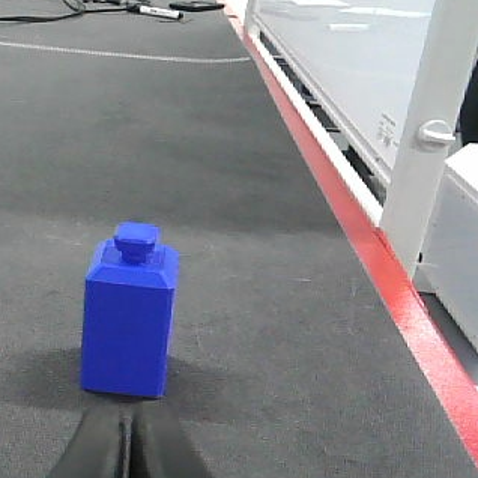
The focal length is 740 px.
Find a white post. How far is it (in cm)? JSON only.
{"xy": [435, 89], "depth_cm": 59.1}
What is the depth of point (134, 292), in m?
0.370
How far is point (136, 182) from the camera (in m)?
0.709
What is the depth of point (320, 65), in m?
1.016
